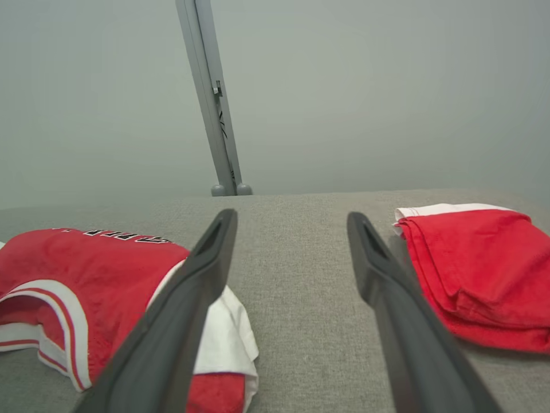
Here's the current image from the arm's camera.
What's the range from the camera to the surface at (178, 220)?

16.0 in

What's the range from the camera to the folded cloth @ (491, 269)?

8.7 in

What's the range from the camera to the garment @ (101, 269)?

9.6 in

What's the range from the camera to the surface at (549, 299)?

7.7 in

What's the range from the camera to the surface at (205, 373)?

6.8 in

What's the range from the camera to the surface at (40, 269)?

10.3 in

